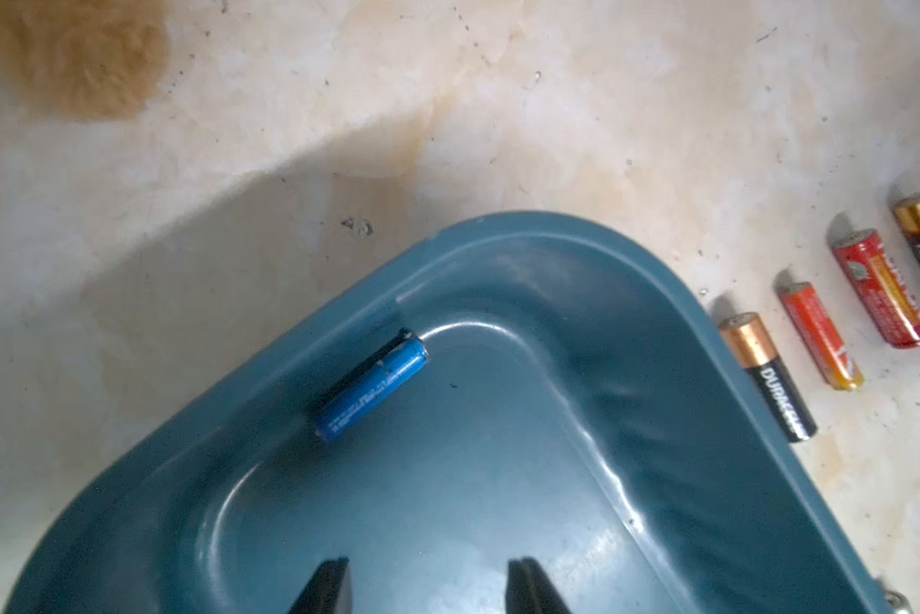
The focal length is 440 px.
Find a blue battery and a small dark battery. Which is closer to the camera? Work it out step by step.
Blue battery: at (357, 400), depth: about 13.9 cm
Small dark battery: at (744, 332), depth: about 16.6 cm
Depths: 13.9 < 16.6
Closer to the camera: blue battery
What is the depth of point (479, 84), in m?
0.16
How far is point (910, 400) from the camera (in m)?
0.19
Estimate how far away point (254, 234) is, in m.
0.15
